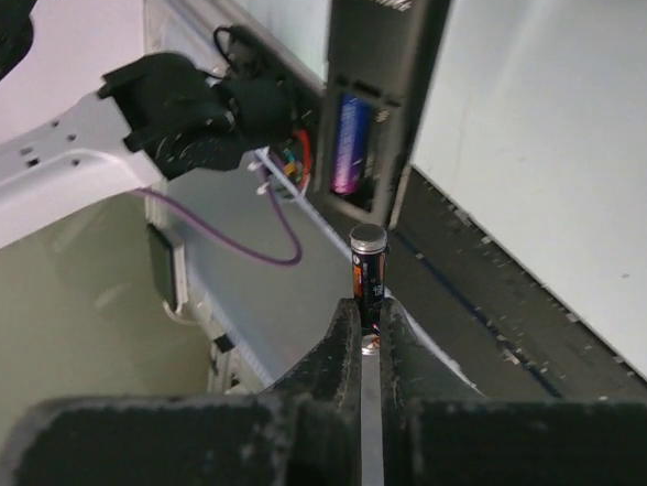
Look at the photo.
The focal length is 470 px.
Q: Using depth, how far is point column 604, row 389 from point column 233, row 335? Use metres.
A: About 0.602 m
Q: How far is point column 580, row 104 located from point column 615, row 107? Use metres.
A: About 0.019 m
Q: For point column 615, row 107 and point column 332, row 61, which is farther from the camera?
A: Point column 615, row 107
Q: depth of point column 604, row 389 relative to point column 580, row 104, how much more
Use metres.
A: About 0.042 m
Q: How far away from the viewer does point column 233, row 335 sit? Use metres.
A: About 0.790 m
Q: Which of the two, point column 449, row 345 or point column 106, row 39, is further from the camera?
A: Point column 106, row 39
